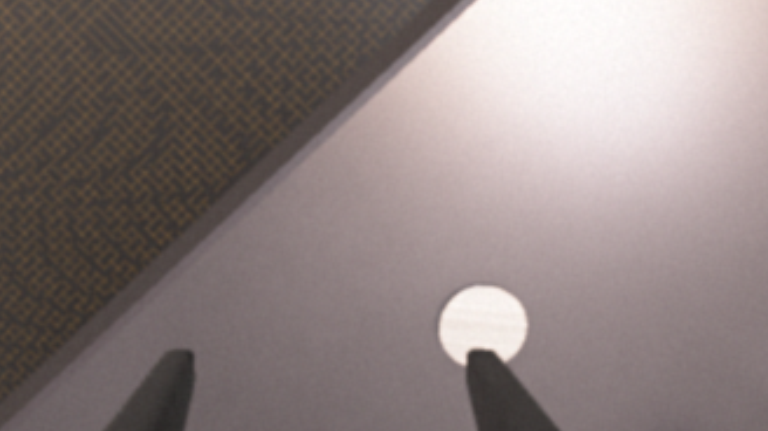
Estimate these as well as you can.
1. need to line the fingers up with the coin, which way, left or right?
right
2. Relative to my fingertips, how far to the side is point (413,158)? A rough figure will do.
right 2 cm
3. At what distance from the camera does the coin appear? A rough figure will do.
22 cm
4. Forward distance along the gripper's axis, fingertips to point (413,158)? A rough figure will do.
9 cm
